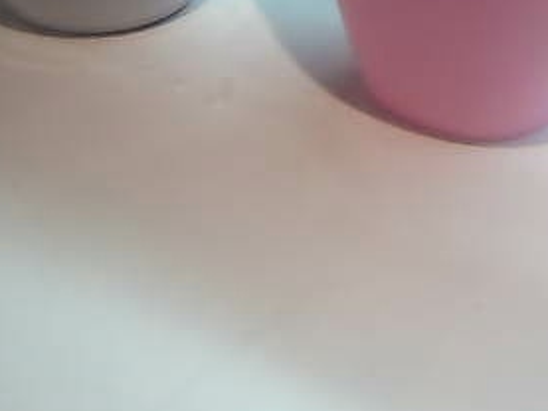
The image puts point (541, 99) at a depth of 31.3 centimeters.
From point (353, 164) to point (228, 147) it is 4.7 centimeters.
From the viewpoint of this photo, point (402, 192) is 30.7 centimeters away.
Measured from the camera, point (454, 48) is 28.7 centimeters away.
